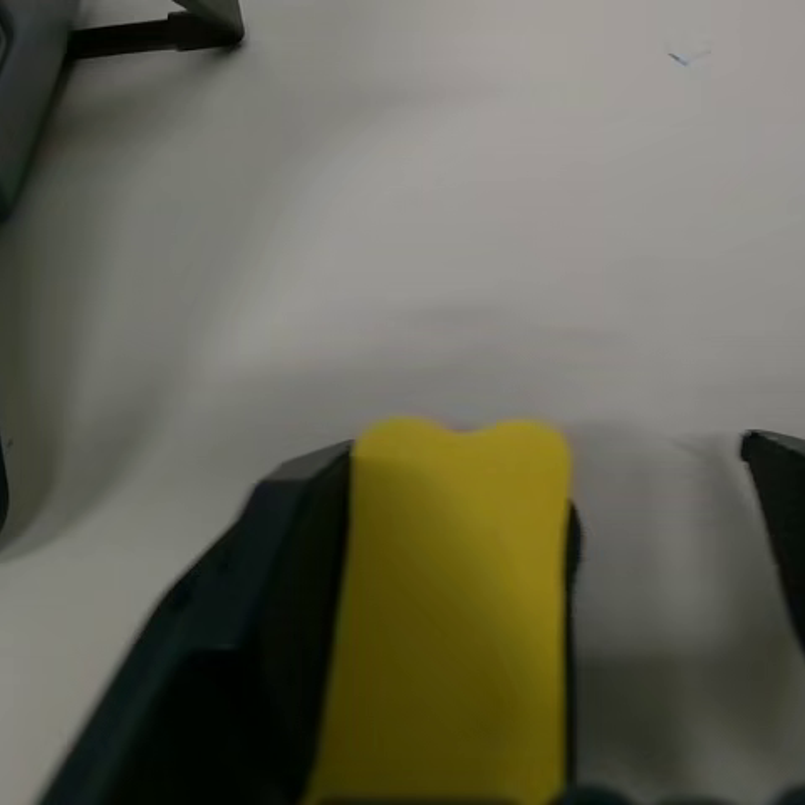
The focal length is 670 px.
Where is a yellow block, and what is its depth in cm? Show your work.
Pixel: (446, 700)
Edge pixels: (340, 611), (565, 613)
Span in the image = sqrt((565 - 340)**2 + (613 - 611)**2) = 225 px
Actual span ~ 2.9 cm
Depth = focal length * actual span / span in the image = 670 * 2.9 / 225 = 8.6 cm
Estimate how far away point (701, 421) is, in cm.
11.5
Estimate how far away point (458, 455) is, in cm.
9.6
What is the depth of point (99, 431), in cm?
12.2
